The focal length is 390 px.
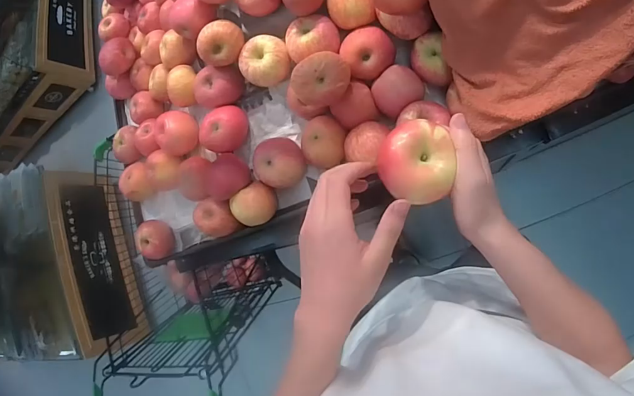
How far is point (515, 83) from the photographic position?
0.427 m

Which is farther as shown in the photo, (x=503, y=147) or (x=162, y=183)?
(x=162, y=183)

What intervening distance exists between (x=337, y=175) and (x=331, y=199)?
0.86 inches

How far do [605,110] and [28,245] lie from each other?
206.5cm

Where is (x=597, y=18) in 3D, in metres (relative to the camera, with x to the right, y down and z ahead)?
(0.337, -0.208, 0.331)

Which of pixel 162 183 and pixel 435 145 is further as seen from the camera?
pixel 162 183

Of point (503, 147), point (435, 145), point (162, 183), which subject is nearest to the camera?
point (435, 145)

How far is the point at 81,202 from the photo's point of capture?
166.5cm

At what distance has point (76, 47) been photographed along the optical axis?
1877 millimetres

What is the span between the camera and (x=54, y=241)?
1486mm

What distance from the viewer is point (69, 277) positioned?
1.486 meters

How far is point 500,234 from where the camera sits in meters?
0.332

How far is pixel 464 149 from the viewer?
0.322m

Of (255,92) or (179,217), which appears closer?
(255,92)

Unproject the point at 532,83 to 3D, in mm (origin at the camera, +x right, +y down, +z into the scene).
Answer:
(273, -141, 417)

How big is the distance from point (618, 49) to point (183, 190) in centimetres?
67.9

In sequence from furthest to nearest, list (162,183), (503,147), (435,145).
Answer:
(162,183) → (503,147) → (435,145)

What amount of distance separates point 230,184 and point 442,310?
1.198 ft

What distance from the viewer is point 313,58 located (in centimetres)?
48.4

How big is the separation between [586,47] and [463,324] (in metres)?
0.359

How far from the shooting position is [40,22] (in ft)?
5.354

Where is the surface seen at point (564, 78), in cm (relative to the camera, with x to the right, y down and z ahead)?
(31.0, -14.5, 39.1)

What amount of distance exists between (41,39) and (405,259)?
7.193 ft
